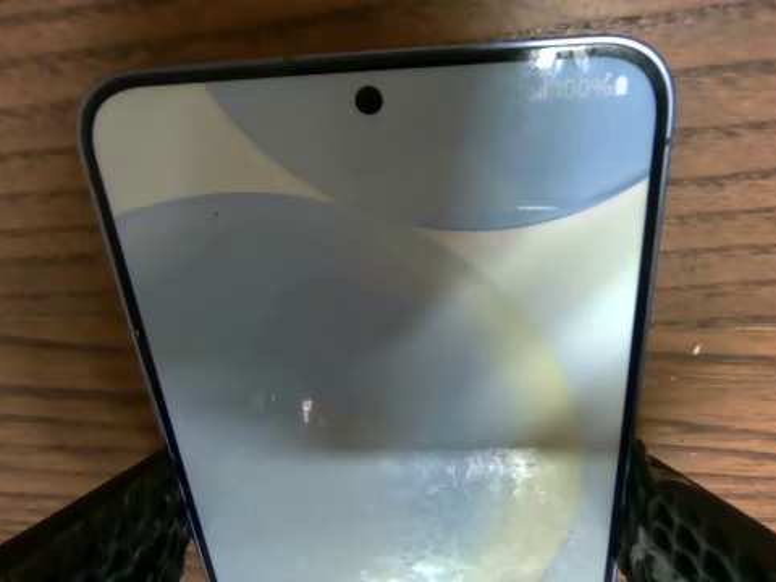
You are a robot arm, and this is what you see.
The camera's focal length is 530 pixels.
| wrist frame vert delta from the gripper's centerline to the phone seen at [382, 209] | 51 mm up |
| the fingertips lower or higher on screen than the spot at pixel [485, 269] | lower |
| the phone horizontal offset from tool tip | 3 mm left |
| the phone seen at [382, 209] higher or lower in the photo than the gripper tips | higher |
